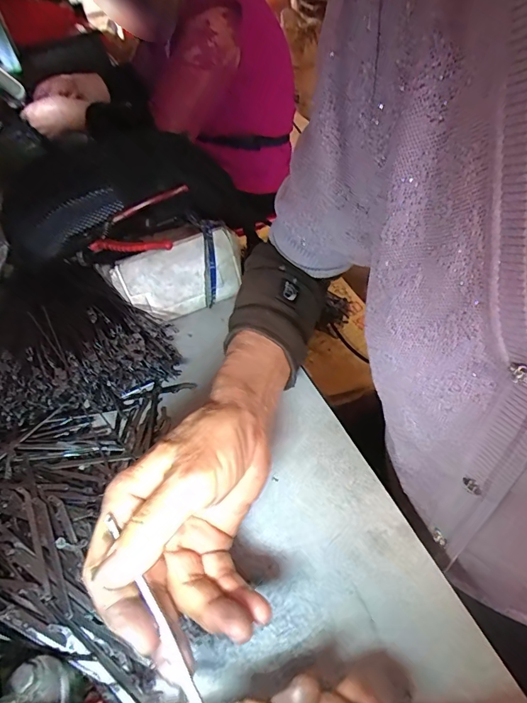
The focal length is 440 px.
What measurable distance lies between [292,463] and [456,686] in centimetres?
15.7

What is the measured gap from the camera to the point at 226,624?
19.0 centimetres

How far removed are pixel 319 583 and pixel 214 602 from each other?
0.093 m

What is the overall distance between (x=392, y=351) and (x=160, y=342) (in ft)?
0.787

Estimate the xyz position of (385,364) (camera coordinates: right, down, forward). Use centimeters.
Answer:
(6.7, 0.7, 23.8)

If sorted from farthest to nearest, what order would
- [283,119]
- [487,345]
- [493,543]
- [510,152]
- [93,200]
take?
[283,119] → [93,200] → [493,543] → [487,345] → [510,152]

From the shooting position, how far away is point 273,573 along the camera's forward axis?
27.6 cm

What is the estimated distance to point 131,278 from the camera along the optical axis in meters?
0.419

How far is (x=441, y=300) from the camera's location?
0.201 m

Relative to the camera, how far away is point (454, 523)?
270mm

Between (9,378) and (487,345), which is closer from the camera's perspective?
(487,345)

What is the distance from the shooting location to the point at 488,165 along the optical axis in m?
0.169

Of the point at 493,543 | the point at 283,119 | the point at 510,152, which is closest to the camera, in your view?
the point at 510,152

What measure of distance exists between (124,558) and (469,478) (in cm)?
17.8

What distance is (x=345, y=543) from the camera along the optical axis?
0.930 ft

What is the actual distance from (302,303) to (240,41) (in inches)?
26.12

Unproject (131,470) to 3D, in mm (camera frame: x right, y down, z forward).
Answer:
(-67, 61, 222)

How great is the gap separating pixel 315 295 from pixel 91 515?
0.786 ft

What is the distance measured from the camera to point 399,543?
10.97 inches

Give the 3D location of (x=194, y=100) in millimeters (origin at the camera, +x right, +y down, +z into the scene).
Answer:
(-116, -423, 732)

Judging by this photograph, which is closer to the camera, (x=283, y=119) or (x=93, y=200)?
(x=93, y=200)

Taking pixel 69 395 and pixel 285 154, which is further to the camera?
pixel 285 154

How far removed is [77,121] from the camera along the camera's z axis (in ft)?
3.000
